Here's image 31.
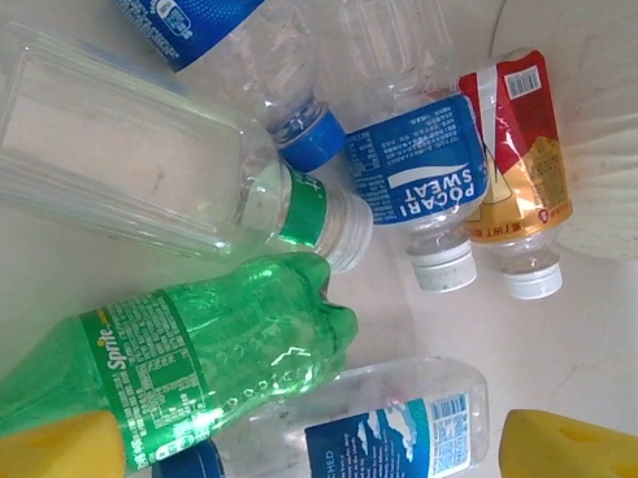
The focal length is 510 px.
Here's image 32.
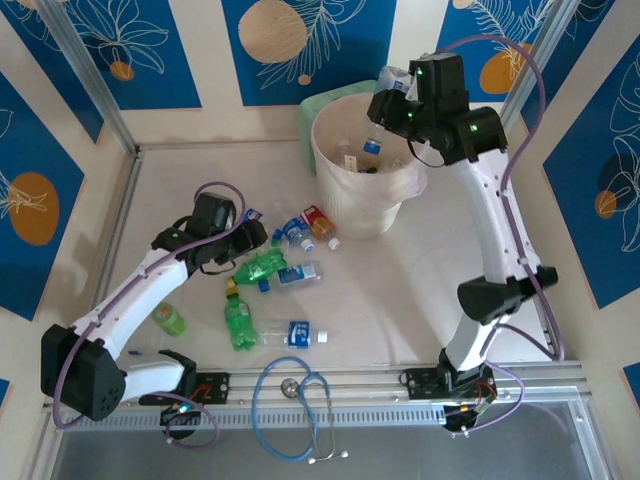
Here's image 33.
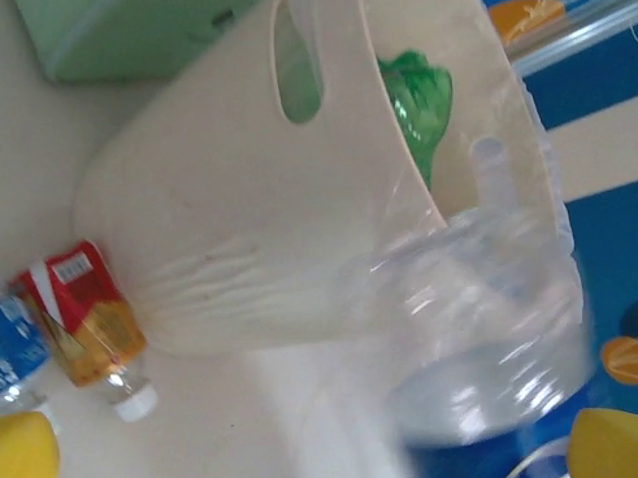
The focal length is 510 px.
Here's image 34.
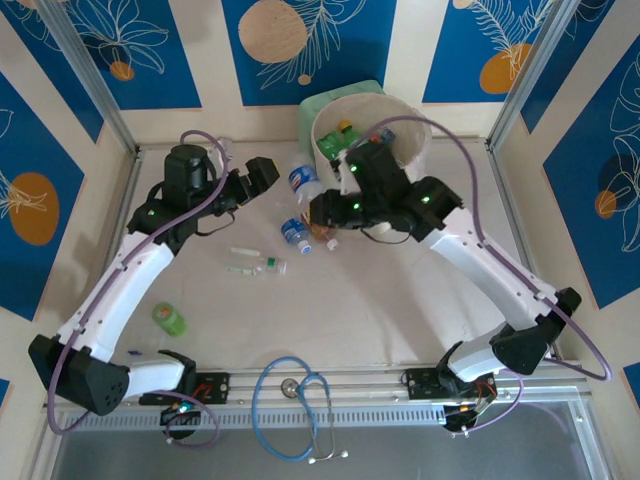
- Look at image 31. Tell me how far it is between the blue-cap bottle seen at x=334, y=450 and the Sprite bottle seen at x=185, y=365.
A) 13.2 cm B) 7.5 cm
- B
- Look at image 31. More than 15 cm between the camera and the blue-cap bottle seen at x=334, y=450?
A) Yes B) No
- A
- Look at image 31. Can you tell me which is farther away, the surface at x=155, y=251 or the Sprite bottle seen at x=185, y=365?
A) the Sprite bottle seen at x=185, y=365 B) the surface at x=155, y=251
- B
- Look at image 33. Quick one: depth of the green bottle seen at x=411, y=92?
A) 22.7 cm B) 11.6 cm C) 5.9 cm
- A
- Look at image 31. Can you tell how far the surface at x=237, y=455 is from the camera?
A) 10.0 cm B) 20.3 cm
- B
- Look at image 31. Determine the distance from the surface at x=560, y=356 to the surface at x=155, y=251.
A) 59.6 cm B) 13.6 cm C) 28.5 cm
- C
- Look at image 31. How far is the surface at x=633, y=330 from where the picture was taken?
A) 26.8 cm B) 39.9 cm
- B
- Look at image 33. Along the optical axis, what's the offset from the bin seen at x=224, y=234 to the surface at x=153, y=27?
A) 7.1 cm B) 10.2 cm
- B
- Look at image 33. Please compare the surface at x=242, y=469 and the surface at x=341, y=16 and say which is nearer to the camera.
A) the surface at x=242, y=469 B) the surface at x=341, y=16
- B
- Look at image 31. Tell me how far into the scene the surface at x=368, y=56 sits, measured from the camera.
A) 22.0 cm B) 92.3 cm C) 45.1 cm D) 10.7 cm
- A
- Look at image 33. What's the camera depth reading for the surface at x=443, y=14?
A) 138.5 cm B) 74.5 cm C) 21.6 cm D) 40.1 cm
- D
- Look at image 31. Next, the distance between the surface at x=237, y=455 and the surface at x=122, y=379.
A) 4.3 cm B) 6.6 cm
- B
